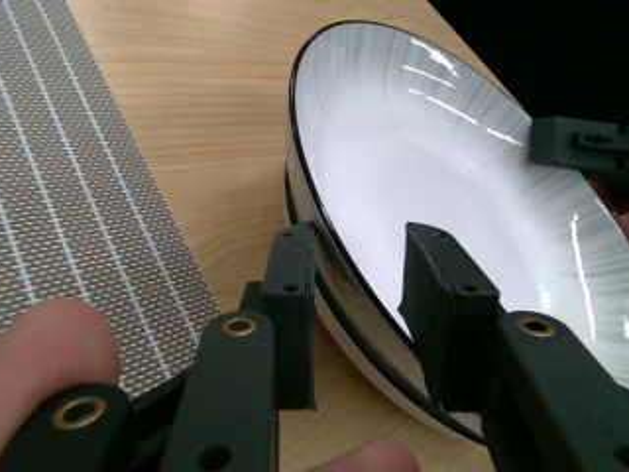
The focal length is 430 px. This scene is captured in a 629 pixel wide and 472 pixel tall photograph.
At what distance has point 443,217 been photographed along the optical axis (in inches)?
7.81

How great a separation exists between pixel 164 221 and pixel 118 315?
0.04 metres

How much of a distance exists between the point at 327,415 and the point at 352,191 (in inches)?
3.38

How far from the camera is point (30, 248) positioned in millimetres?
128

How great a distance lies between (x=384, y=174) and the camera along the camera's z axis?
0.19 metres

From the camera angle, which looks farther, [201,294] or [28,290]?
[201,294]

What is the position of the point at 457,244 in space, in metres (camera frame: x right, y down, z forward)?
(0.030, 0.002, 0.089)

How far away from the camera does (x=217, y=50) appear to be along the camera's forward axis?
0.24m

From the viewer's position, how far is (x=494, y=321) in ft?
0.23

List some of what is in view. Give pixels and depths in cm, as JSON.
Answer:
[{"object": "top plate", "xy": [457, 177], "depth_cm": 21.6}, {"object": "grey striped placemat", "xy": [14, 177], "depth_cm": 13.8}]

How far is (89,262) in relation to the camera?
135mm

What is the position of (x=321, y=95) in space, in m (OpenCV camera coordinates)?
(0.003, -0.057, 0.173)

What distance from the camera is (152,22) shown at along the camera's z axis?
0.730 ft

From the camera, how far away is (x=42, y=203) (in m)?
0.14

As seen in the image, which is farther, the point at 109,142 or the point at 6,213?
the point at 109,142

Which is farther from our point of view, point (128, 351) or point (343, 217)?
point (343, 217)

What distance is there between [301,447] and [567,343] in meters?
0.10

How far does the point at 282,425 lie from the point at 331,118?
0.391ft
